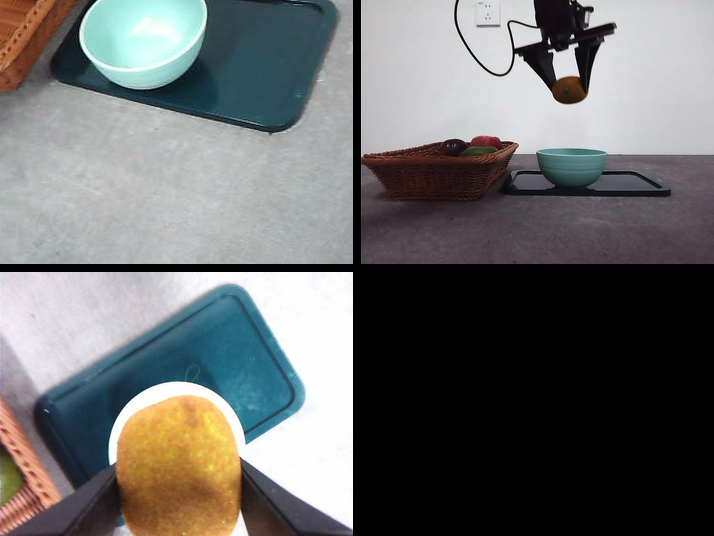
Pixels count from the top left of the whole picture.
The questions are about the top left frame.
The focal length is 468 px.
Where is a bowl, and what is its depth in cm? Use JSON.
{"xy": [144, 31], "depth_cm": 49.2}
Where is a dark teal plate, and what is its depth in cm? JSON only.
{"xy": [260, 58], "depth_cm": 45.3}
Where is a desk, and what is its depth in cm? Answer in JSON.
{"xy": [146, 236], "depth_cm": 39.3}
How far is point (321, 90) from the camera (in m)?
0.42
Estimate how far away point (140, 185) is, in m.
0.42
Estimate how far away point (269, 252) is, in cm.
36.4
